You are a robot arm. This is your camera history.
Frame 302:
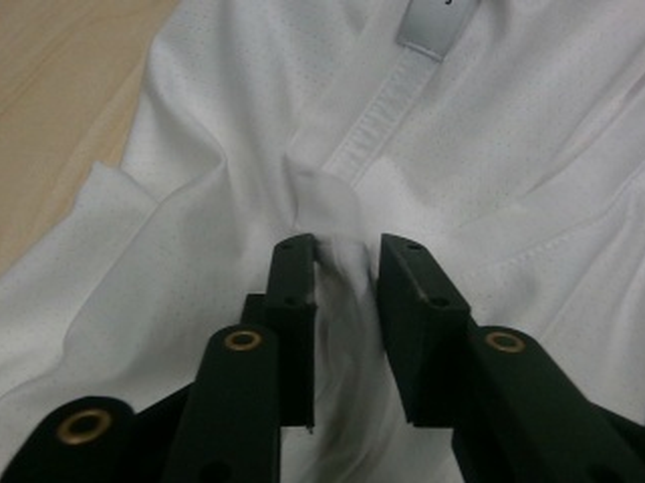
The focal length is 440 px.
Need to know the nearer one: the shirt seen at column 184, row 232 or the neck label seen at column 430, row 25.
shirt
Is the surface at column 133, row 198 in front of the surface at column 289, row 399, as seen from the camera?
no
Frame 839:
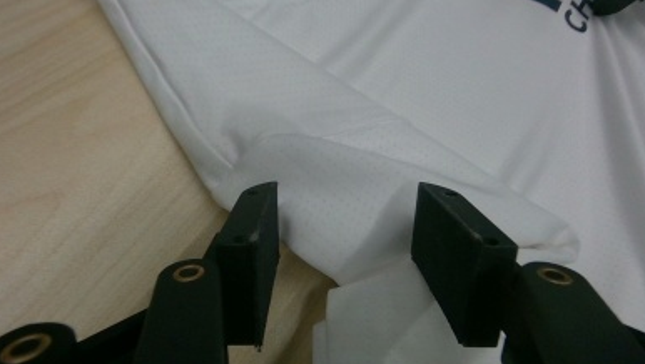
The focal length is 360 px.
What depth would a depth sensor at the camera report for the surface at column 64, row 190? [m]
0.119
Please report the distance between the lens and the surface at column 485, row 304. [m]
0.075
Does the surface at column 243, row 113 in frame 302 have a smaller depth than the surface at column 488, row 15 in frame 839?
yes
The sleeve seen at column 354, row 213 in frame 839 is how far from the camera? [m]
0.129
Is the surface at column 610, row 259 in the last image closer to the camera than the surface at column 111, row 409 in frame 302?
no
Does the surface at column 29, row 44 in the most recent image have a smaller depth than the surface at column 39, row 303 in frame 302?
no
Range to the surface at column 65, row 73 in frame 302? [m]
0.151
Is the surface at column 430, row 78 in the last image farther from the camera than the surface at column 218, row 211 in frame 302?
yes
